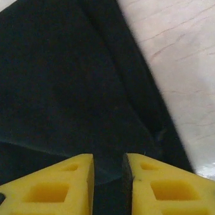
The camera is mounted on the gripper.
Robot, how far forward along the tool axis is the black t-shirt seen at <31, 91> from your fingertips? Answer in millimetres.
91 mm.
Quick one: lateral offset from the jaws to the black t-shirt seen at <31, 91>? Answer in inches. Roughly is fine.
Left by 2 in.
